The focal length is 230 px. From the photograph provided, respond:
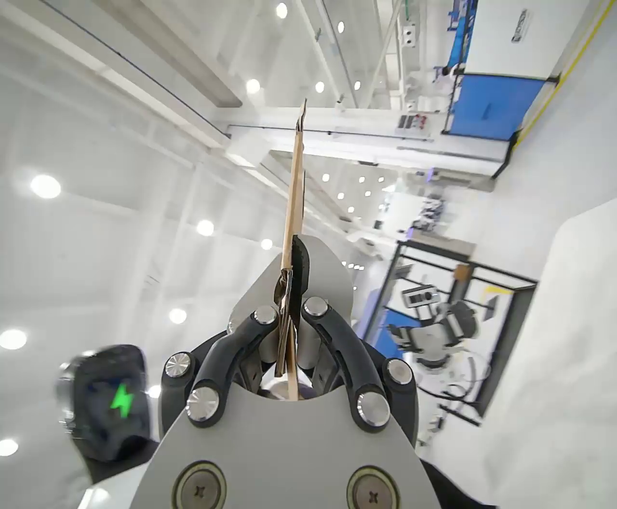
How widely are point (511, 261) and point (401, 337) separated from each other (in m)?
2.846

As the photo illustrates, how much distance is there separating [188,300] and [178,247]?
0.871 metres

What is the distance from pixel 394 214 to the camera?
536.4cm

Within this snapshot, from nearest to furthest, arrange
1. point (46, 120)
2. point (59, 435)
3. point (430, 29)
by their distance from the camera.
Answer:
point (46, 120) < point (59, 435) < point (430, 29)

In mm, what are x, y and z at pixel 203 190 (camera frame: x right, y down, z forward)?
(-1338, -899, 3432)

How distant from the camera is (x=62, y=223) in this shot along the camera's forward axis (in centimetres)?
231.9

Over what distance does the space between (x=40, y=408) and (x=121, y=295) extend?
150.5cm

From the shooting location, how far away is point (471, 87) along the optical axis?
9.223 ft

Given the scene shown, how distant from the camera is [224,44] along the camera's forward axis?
289.9 centimetres

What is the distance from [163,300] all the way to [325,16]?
5.078 metres

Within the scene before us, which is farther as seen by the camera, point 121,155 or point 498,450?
point 121,155

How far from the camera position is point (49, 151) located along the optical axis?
204.9cm

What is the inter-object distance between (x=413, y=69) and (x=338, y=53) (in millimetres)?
1701

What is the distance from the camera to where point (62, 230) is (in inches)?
91.79

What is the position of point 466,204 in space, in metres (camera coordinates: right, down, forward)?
(3.442, -0.933, 4.360)

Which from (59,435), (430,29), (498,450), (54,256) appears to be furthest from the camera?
(430,29)

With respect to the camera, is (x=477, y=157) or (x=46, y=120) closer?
(x=46, y=120)

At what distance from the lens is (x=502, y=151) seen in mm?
3325

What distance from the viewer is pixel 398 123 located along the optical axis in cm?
381.7

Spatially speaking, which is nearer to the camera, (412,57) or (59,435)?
(59,435)

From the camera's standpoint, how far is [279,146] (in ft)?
11.461

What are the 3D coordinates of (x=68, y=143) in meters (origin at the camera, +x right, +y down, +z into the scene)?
(-2.178, -1.057, 2.141)

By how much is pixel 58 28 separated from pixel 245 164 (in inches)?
90.41
